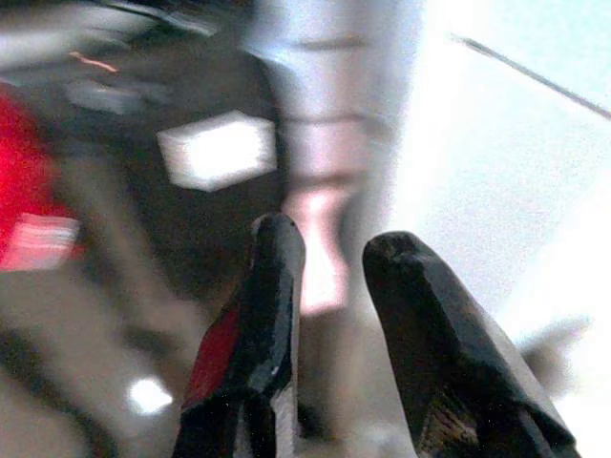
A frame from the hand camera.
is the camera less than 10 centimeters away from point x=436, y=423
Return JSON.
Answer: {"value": true}
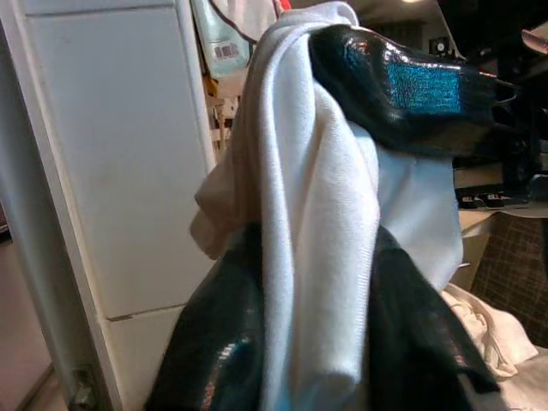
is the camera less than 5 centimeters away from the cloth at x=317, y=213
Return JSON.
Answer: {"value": false}
